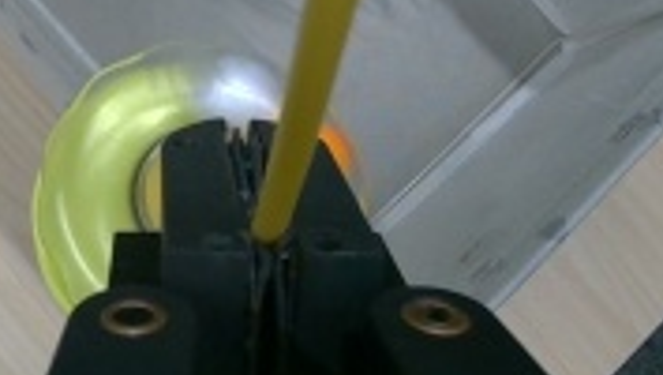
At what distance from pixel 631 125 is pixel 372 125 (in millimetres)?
181

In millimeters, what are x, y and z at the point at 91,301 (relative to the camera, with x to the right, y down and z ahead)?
(-23, 11, 75)

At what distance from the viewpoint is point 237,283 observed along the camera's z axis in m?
0.084

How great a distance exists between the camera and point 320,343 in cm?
8.4

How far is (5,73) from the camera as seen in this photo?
45.8 centimetres

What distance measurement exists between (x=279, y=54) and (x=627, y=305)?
0.856ft

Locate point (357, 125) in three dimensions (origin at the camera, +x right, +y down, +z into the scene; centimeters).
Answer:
(1.4, -3.8, 50.6)

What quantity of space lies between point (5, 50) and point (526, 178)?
0.973 ft

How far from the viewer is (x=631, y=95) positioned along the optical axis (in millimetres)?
385

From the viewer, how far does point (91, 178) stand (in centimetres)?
16.1

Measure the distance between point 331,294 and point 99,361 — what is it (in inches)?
1.01

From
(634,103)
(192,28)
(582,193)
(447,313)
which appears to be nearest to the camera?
(447,313)

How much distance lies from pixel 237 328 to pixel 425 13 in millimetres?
459

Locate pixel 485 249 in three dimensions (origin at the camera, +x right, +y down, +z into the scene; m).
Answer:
(0.061, 0.025, 0.359)

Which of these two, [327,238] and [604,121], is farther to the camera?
[604,121]

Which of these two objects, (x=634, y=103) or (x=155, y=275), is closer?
(x=155, y=275)

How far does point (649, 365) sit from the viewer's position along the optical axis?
1.278 metres

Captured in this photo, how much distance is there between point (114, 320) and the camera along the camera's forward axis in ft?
0.243

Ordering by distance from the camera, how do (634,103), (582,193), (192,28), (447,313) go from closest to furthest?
(447,313), (582,193), (634,103), (192,28)

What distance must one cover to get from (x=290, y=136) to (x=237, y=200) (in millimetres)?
18

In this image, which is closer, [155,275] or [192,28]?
[155,275]

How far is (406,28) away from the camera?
20.42 inches

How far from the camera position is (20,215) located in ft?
1.491
